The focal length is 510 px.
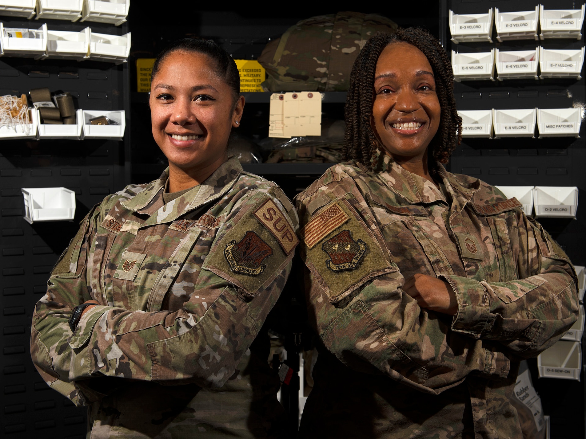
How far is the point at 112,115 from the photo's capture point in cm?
243

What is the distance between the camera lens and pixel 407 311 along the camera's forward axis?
139 centimetres

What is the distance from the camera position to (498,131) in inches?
93.9

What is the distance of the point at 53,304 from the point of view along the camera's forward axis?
5.05ft

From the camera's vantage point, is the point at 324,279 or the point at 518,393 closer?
the point at 324,279

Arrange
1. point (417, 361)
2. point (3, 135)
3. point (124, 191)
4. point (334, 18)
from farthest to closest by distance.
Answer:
point (334, 18)
point (3, 135)
point (124, 191)
point (417, 361)

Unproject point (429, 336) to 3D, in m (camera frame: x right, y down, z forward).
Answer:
(0.38, 0.32, 1.42)

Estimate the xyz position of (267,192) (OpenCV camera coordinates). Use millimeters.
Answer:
(-76, -81, 1543)

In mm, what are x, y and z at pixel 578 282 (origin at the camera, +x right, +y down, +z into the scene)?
(1234, 271, 2225)

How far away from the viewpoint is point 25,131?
2.27m

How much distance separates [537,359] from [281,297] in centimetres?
142

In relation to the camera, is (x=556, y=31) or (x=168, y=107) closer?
(x=168, y=107)

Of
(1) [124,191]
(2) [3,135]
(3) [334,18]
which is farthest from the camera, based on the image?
(3) [334,18]

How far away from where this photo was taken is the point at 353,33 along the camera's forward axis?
8.54 ft

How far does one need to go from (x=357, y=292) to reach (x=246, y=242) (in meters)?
0.34

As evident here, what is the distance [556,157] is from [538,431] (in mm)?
1262

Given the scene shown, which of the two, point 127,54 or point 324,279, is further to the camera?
point 127,54

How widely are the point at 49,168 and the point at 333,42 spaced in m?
1.52

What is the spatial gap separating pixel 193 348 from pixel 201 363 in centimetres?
4

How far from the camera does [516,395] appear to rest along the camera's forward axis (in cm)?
225

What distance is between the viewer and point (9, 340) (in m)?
2.35

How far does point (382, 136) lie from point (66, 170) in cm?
156

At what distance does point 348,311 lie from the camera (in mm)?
1414
